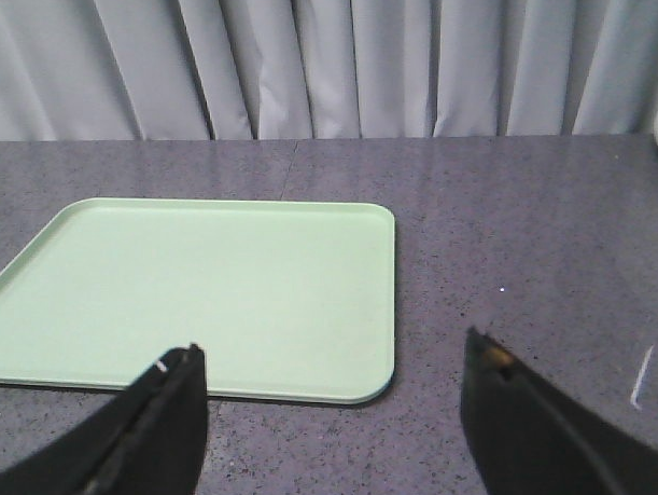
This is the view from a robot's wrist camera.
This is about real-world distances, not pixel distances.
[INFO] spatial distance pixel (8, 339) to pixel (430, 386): 35.1 centimetres.
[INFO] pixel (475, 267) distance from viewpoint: 50.8 centimetres.
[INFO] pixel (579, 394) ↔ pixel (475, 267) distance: 15.3 centimetres.
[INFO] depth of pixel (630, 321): 44.3 centimetres.
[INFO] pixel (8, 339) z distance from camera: 45.0 centimetres.
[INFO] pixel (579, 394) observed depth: 38.7 centimetres.
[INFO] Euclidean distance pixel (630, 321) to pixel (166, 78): 62.7 centimetres.
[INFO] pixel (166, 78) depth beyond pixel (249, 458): 37.7 centimetres.
